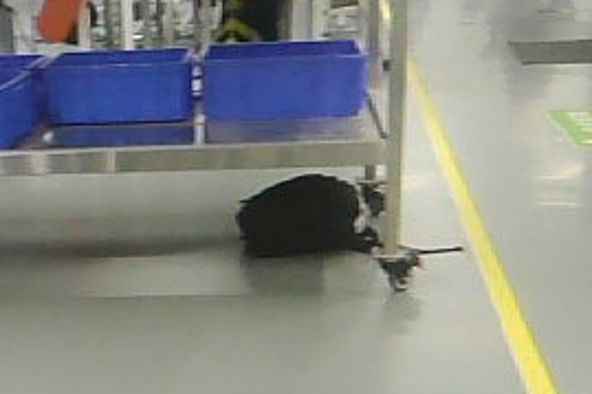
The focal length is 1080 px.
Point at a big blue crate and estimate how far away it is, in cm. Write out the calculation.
Location: (287, 78)
Endpoints: (202, 83), (365, 77)
Size in the image = √((365 − 202)² + (83 − 77)²) = 163 px
True size ≈ 43.0 cm
Distance from the camera = focal length × true size ÷ size in the image = 1080 × 43.0 ÷ 163 = 284.9 cm
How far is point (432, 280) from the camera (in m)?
2.735
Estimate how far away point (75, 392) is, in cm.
224.6
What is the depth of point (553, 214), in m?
3.168
